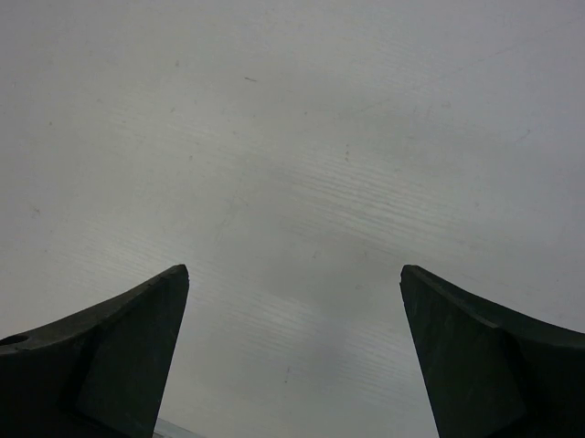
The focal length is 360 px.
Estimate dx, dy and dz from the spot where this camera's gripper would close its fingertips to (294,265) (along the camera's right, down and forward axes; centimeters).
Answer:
(0.0, 0.9, 11.6)

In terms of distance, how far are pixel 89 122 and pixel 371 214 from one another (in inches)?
9.32

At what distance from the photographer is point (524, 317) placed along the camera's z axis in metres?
0.090

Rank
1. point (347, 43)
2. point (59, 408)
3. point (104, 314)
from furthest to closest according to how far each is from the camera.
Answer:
point (347, 43)
point (104, 314)
point (59, 408)

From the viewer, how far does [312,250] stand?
0.865 feet

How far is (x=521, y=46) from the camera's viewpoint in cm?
25.7

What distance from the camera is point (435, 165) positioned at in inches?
10.17

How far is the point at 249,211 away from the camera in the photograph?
270mm

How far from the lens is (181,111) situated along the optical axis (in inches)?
11.06

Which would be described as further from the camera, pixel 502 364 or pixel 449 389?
pixel 449 389

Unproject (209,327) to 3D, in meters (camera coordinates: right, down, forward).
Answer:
(-0.065, 0.079, 0.268)

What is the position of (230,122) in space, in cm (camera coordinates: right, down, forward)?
(-5.1, -7.6, 27.6)

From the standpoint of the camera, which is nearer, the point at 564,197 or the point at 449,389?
the point at 449,389

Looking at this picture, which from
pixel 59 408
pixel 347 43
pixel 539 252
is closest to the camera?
pixel 59 408

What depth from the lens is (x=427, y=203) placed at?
25.7cm

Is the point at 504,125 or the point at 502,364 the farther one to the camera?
the point at 504,125

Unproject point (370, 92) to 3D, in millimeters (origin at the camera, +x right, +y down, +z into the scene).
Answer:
(55, -96, 266)

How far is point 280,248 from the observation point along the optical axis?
26.6cm

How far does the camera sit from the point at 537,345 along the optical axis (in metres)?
0.066

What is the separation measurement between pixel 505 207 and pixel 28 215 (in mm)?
368

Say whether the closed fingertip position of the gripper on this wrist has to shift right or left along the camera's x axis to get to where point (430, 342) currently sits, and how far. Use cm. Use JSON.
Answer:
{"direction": "right", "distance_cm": 4.6}

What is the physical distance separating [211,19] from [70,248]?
0.214 meters

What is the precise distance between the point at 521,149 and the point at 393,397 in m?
0.198

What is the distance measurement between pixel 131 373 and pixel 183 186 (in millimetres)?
195

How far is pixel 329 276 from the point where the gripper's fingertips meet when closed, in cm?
11.7

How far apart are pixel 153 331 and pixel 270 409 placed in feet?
0.590

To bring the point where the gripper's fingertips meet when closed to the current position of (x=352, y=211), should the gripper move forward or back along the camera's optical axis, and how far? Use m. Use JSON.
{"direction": "forward", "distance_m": 0.114}
